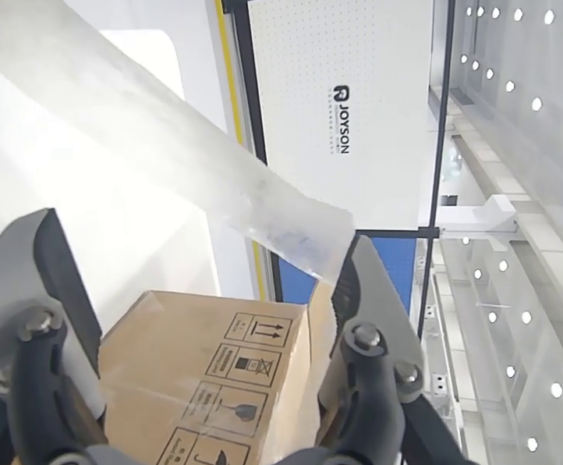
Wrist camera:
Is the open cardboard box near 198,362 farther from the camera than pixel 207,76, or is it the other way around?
pixel 207,76
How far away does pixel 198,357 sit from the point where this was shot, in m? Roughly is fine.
0.3
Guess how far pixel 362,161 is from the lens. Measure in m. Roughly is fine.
2.4
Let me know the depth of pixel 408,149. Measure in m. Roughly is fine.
2.3
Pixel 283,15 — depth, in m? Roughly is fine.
2.1
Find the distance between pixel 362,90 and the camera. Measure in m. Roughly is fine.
2.2
